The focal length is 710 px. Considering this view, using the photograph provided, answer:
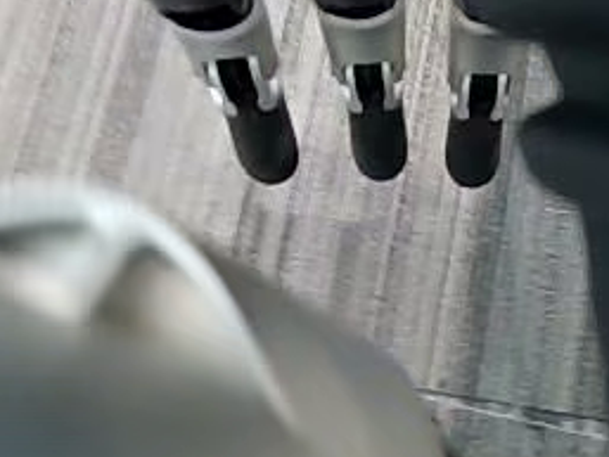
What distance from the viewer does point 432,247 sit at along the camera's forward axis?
59.5 cm

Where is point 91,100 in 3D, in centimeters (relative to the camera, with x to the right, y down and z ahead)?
(-18.9, -11.6, 68.8)

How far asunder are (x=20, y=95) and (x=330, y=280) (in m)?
0.339

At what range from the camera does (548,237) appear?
56.6 centimetres

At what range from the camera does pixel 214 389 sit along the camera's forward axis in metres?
0.124

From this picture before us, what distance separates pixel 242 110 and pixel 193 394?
5.9cm

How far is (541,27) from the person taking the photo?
62 mm

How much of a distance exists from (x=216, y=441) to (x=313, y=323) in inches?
1.44

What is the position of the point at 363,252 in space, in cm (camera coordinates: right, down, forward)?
(5.2, 2.0, 60.9)

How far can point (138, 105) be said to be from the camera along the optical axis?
26.62 inches

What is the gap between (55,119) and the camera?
0.695 meters

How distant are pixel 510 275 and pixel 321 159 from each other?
19.3cm

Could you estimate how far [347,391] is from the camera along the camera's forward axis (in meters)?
0.140

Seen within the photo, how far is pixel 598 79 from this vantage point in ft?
0.195

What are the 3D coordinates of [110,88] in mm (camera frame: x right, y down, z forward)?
(-172, -127, 685)

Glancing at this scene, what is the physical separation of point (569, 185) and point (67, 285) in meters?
0.089

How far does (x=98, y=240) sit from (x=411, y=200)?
49.7 cm

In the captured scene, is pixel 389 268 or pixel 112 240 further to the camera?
pixel 389 268

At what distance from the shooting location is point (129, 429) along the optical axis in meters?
0.113
